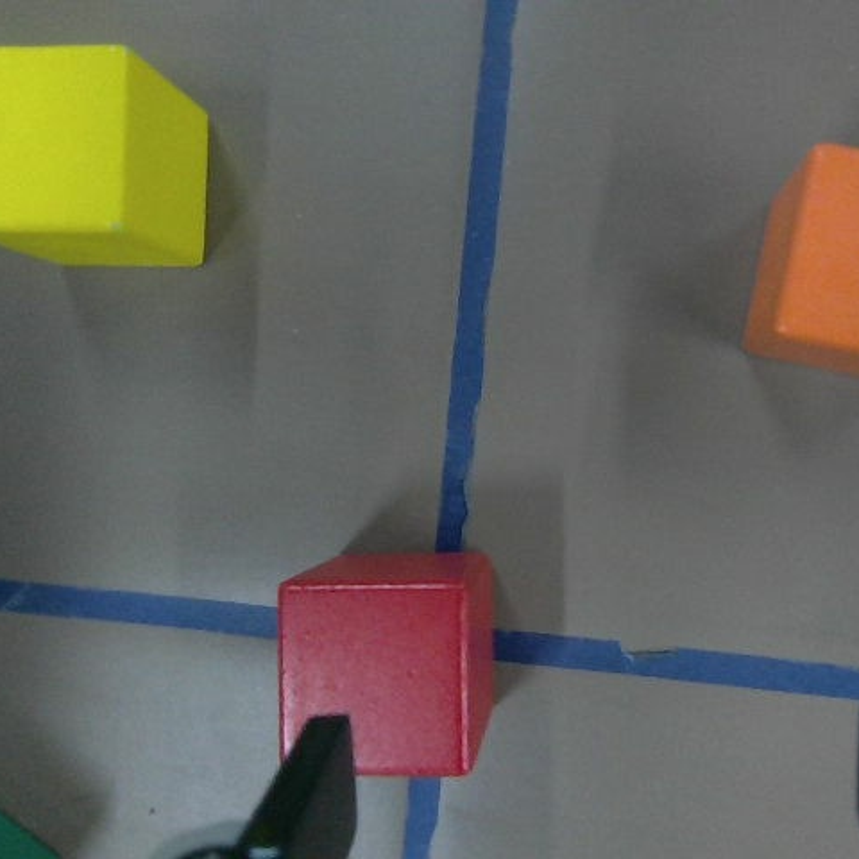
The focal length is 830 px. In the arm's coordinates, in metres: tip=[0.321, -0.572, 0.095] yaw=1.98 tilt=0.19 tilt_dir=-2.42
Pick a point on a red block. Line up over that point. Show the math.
Red block: at (385, 634)
Spot straight below the gripper: (598, 640)
Error right in the image ≈ -0.053 m
Error up in the image ≈ 0.011 m
Image right, in the arm's axes = (cos(yaw), sin(yaw)) = (cos(1.98), sin(1.98)) = (-0.398, 0.917)
Image up, in the arm's axes = (-sin(yaw), cos(yaw)) = (-0.917, -0.398)
Move = error right * image right + error up * image up = -0.053 * (-0.398, 0.917) + 0.011 * (-0.917, -0.398) = (0.011, -0.053) m
Goal = tip + move = (0.321, -0.572) + (0.011, -0.053) = (0.332, -0.625) m
Length of the move = sqrt(0.011^2 + (-0.053)^2) = 0.054 m
Lined up to begin with (within 0.02 m)? 0.054 >= 0.02, so no
